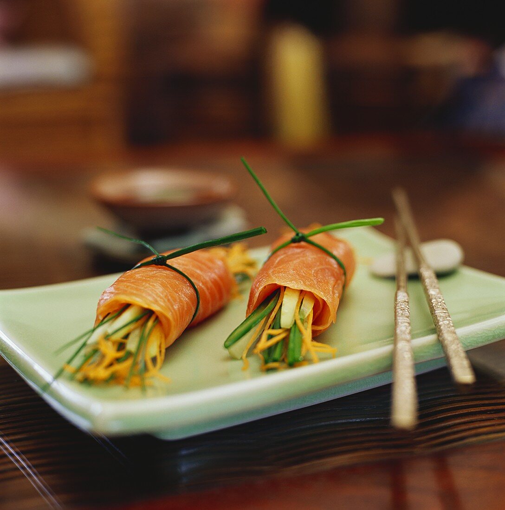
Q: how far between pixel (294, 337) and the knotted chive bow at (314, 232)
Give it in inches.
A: 3.4
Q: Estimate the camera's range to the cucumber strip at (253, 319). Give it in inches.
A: 16.7
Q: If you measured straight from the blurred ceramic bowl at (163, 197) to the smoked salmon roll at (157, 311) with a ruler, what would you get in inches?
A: 13.9
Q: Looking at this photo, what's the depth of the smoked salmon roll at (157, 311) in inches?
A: 16.0
